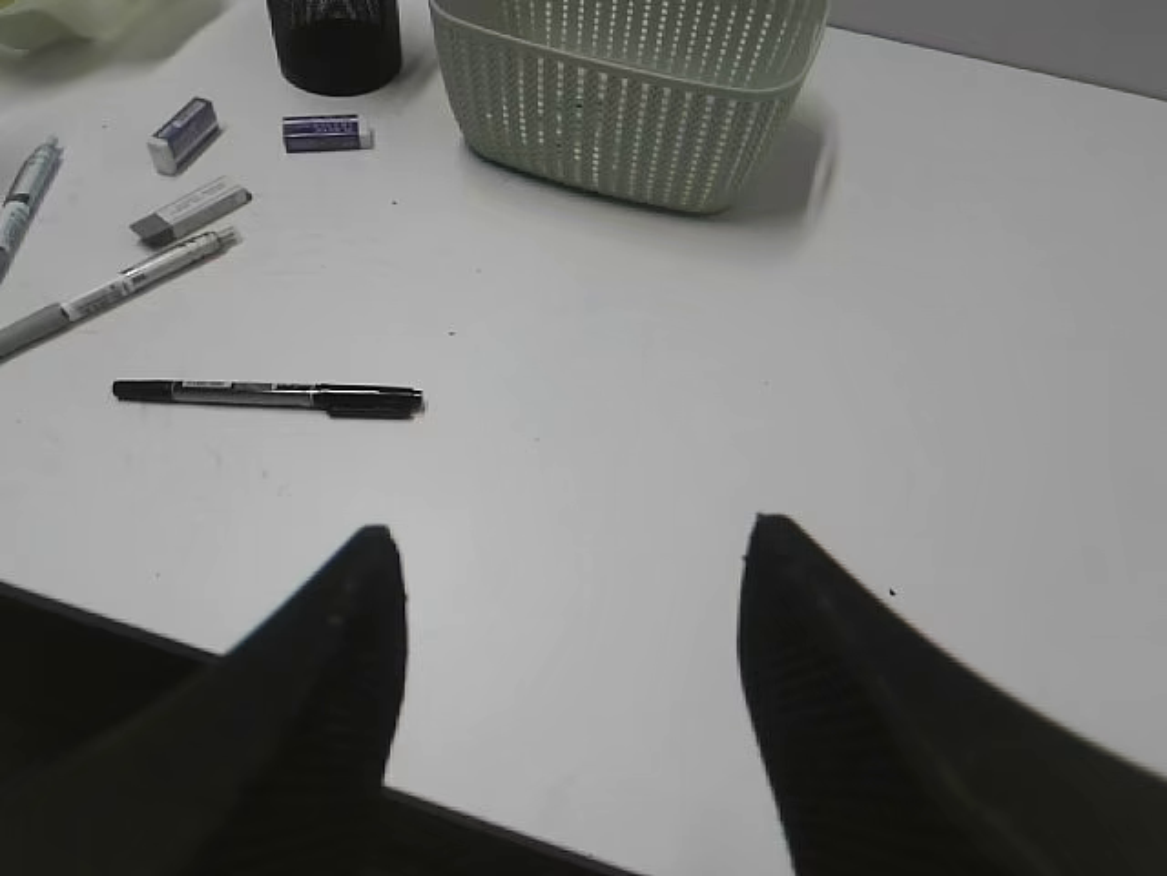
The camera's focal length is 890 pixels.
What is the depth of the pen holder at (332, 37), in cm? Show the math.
Real size ≈ 7.3 cm
Opposite edges: (276, 48), (400, 48)
Apparent size = 400 - 276 = 124 px
Distance from the camera = focal length × real size / apparent size = 890 × 7.3 / 124 = 52.4 cm
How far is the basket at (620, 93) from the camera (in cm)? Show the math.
Real size ≈ 18.7 cm
Opposite edges: (451, 107), (794, 107)
Apparent size = 794 - 451 = 343 px
Distance from the camera = focal length × real size / apparent size = 890 × 18.7 / 343 = 48.5 cm
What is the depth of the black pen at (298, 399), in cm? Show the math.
Real size ≈ 13.7 cm
Opposite edges: (113, 393), (423, 404)
Apparent size = √((423 - 113)² + (404 - 393)²) = 310 px
Distance from the camera = focal length × real size / apparent size = 890 × 13.7 / 310 = 39.3 cm
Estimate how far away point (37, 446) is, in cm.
38.9
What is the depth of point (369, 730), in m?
0.10
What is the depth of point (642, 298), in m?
0.47
